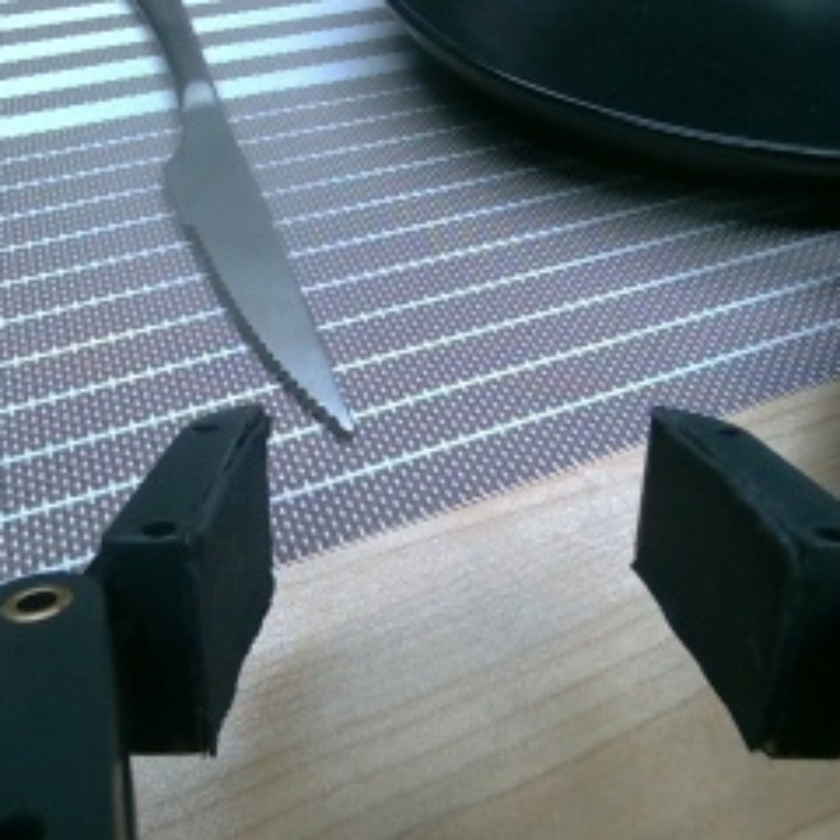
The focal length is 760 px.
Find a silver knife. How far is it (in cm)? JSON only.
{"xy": [243, 225], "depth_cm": 18.2}
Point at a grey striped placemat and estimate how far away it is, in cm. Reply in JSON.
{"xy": [516, 264], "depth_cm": 17.8}
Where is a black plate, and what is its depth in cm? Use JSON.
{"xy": [761, 68], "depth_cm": 23.0}
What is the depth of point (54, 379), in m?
0.15
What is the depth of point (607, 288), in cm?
17.4
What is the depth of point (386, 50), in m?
0.24
